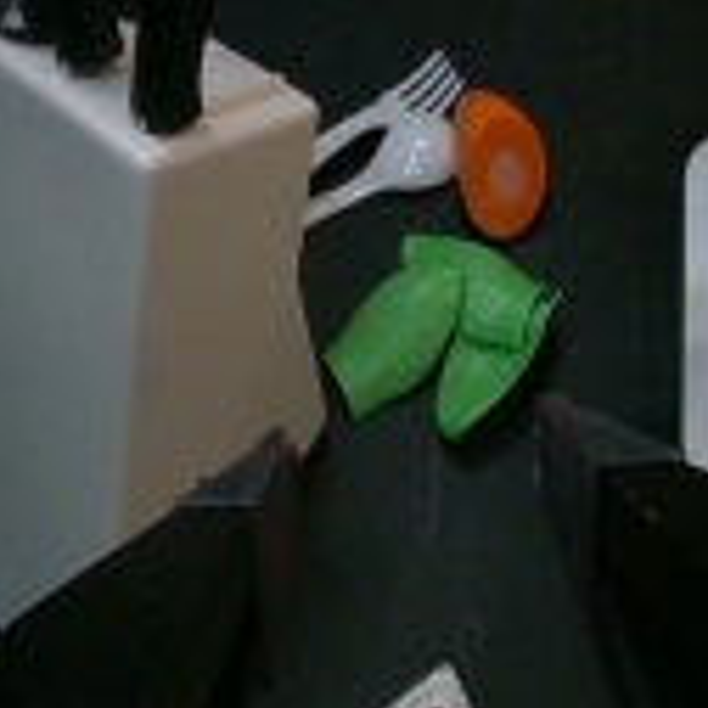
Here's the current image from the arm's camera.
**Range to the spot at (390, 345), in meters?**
0.298 meters

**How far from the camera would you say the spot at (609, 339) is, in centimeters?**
30.2 centimeters

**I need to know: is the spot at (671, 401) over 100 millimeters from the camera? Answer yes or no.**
yes

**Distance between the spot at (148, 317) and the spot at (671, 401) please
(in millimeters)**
179 millimeters

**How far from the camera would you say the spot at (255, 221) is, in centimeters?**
21.6 centimeters

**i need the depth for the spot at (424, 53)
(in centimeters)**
37.1 centimeters

